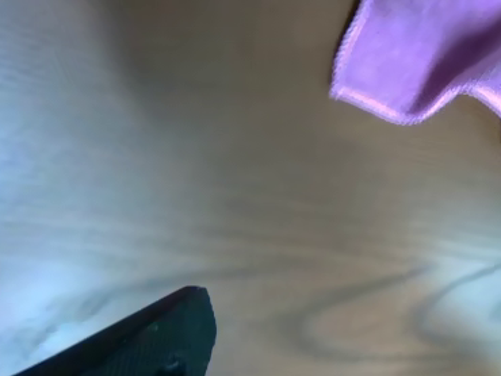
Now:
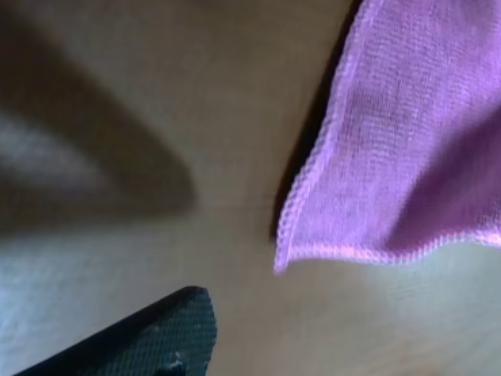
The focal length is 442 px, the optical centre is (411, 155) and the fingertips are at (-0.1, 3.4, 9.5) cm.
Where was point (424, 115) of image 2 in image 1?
[434, 10]
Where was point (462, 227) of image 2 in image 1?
[464, 83]
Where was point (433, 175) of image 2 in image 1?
[442, 62]
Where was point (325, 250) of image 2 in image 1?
[364, 100]
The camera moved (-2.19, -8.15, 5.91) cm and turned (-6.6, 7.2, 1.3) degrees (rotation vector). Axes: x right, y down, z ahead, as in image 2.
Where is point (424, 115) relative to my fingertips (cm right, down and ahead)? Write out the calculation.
Match in image 1: (434, 10)
Lens distortion: small
Corrected for the turn = (434, 10) rotated by (6.6, -7.2, -1.3) degrees = (374, -49)
Shift in y = -49 - 115 = -164 px
Pixels from centre = -49 - 155 = -204 px
Depth = (focal length × move down - pixels from centre × move ahead) / shift = (442 × (-8.15) - (-204) × 5.91) / (-164) = (-3602.3 - (-1205.64)) / (-164) = -2396.66 / (-164) = 14.6 cm
Right of the camera = (x - centre x) × depth / focal length = (424 - 411) × 14.6 / 442 = 0.4 cm
Down from the camera = (y - centre y) × depth / focal length = (115 - 155) × 14.6 / 442 = -1.3 cm
From the fingertips = (right, down, depth) - fingertips = (0.4, -1.3, 14.6) - (-0.1, 3.4, 9.5) = (0.5, -4.7, 5.1) cm
Between the fingers? no
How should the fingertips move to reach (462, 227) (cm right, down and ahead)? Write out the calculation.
Match in image 1: (464, 83)
Lens distortion: small
Corrected for the turn = (464, 83) rotated by (6.6, -7.2, -1.3) degrees = (407, 30)
Shift in y = 30 - 227 = -197 px
Pixels from centre = 30 - 155 = -125 px
Depth = (focal length × move down - pixels from centre × move ahead) / shift = (442 × (-8.15) - (-125) × 5.91) / (-197) = (-3602.3 - (-738.75)) / (-197) = -2863.55 / (-197) = 14.5 cm
Right of the camera = (x - centre x) × depth / focal length = (462 - 411) × 14.5 / 442 = 1.7 cm
Down from the camera = (y - centre y) × depth / focal length = (227 - 155) × 14.5 / 442 = 2.4 cm
From the fingertips = (right, down, depth) - fingertips = (1.7, 2.4, 14.5) - (-0.1, 3.4, 9.5) = (1.8, -1.0, 5.0) cm
Between the fingers? no
